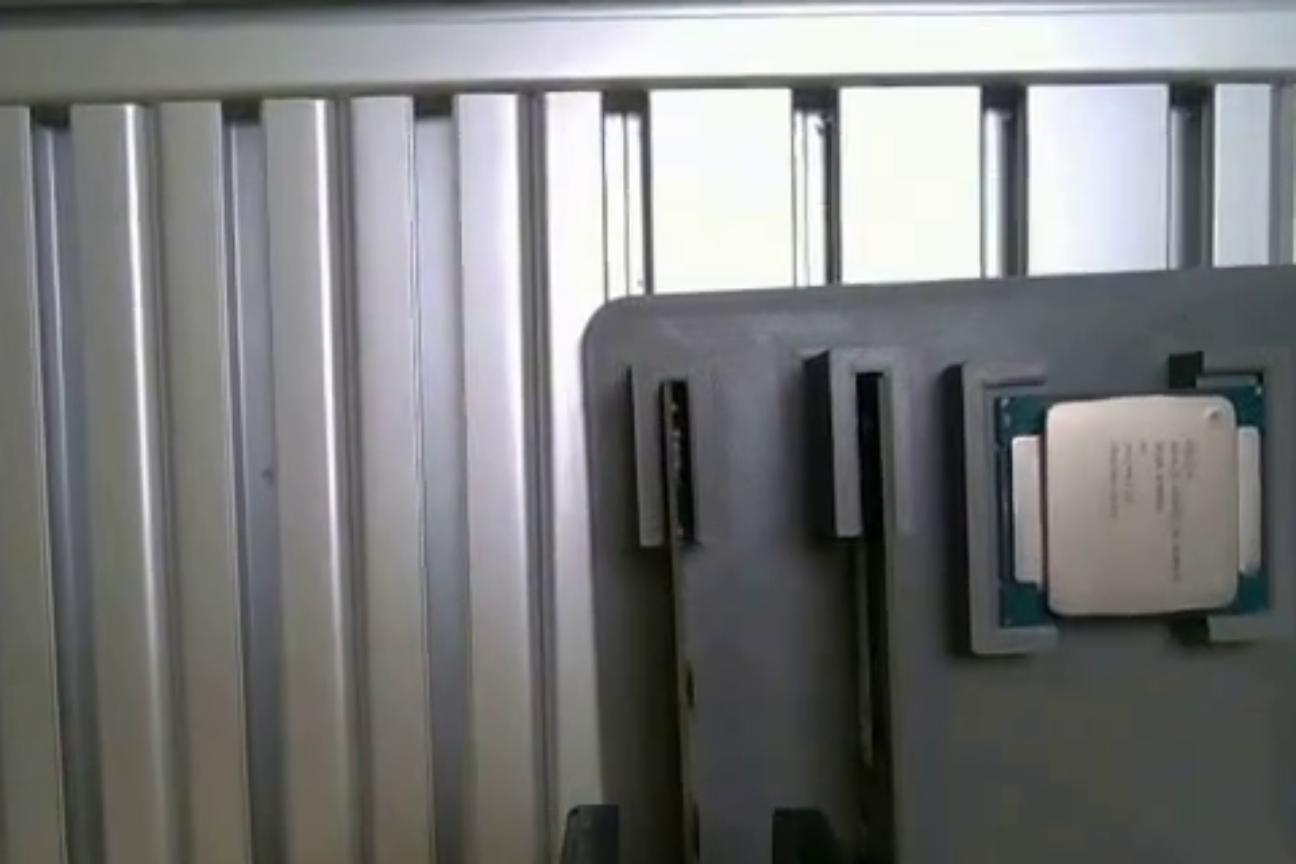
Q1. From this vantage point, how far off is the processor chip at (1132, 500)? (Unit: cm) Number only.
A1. 20.5

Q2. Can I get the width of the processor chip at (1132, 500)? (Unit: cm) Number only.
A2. 3.8

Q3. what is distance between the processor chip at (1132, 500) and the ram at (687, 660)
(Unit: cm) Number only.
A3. 9.2

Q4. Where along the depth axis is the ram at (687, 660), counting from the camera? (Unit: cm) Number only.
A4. 21.4

